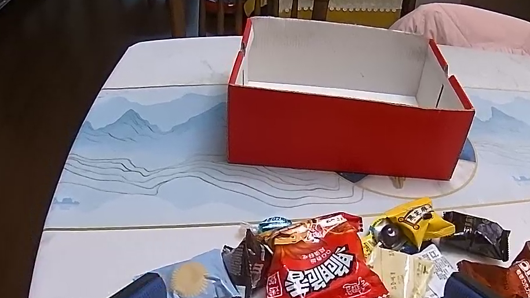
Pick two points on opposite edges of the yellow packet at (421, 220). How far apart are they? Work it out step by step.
Physical size ≈ 4.0 cm
Opposite edges: (405, 236), (433, 210)
Size in the image = sqrt((433 - 405)^2 + (236 - 210)^2) = 38 px
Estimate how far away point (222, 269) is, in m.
0.380
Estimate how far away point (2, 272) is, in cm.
113.7
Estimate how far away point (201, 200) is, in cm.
46.3
